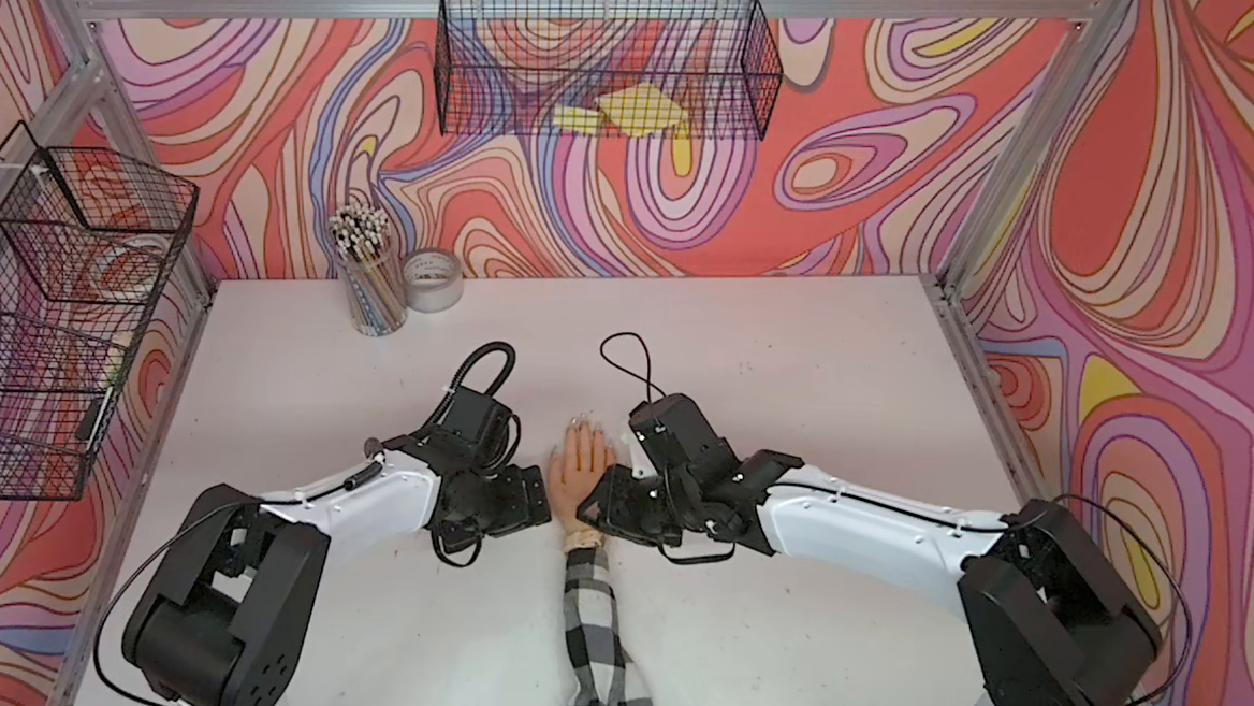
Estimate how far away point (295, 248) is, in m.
1.216
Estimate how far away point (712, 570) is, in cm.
92.4
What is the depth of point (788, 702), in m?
0.850
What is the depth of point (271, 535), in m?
0.520
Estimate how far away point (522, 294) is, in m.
1.239
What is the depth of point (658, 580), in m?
0.913
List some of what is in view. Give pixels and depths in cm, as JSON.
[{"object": "cup of pencils", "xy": [374, 279], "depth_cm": 108.5}]
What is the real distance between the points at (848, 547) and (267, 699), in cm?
41.1
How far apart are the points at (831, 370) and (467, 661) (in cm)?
64.1
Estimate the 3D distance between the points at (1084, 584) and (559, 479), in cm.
58.3
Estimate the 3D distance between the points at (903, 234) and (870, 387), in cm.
27.8
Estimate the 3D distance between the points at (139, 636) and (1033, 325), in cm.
112.5
